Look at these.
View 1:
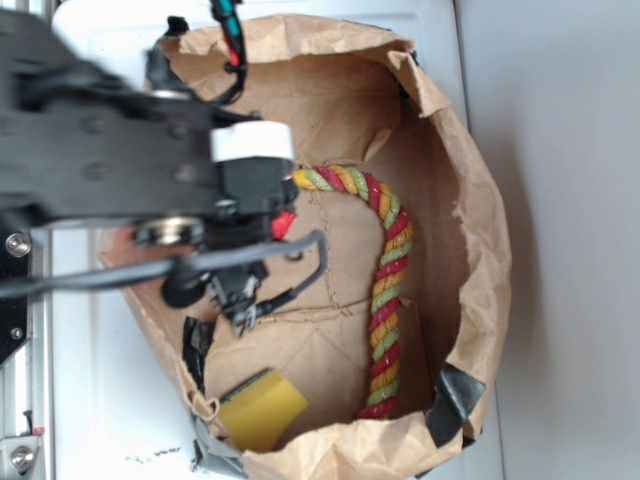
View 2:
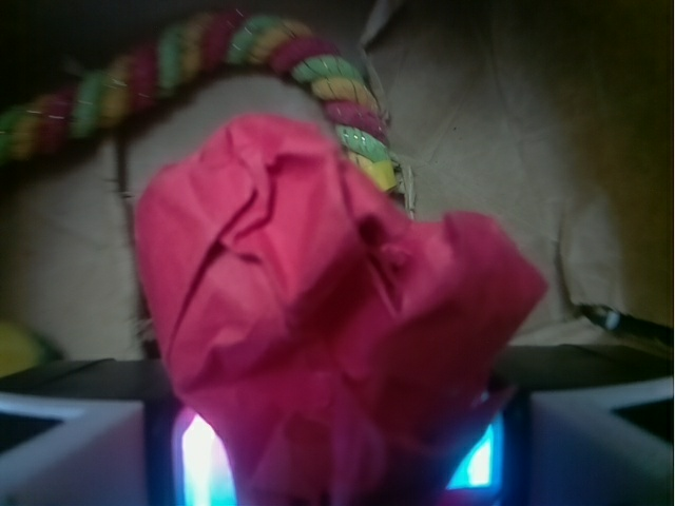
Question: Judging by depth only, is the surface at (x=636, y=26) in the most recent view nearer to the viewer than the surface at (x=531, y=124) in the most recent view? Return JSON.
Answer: {"answer": true}

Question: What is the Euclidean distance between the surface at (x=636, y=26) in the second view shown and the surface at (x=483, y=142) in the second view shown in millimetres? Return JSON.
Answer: {"answer_mm": 62}

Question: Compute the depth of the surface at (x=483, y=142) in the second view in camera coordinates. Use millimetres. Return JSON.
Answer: {"answer_mm": 139}

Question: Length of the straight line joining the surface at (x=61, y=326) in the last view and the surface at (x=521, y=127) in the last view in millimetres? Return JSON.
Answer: {"answer_mm": 196}

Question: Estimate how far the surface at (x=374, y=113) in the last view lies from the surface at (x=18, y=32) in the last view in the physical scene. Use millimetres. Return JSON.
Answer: {"answer_mm": 143}

